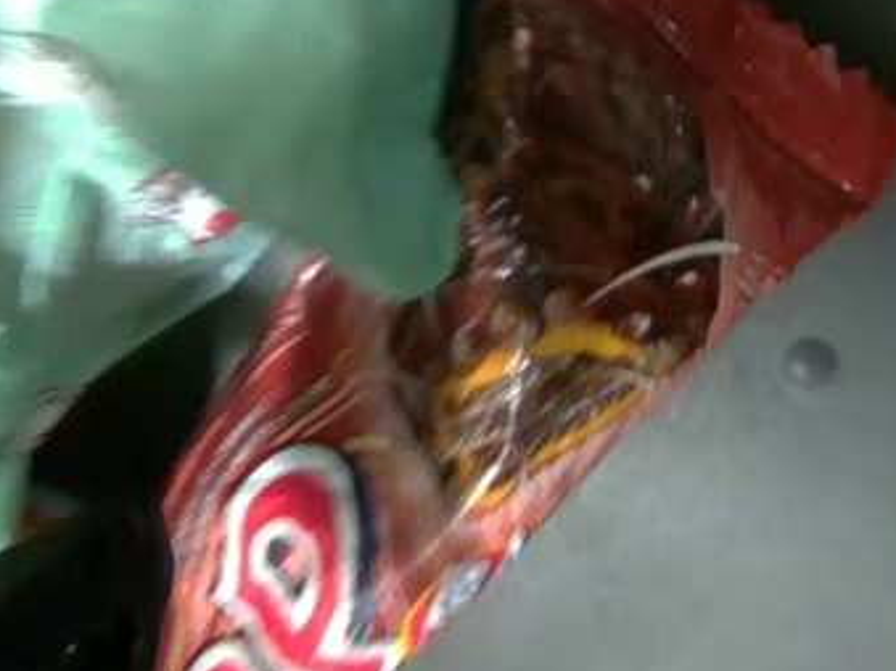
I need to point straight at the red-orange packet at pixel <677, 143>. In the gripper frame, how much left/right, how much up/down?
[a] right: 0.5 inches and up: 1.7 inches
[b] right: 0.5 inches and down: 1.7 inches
a
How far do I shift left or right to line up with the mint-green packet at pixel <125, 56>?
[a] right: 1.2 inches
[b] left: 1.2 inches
b
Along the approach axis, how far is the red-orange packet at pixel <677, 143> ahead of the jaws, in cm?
0.9 centimeters
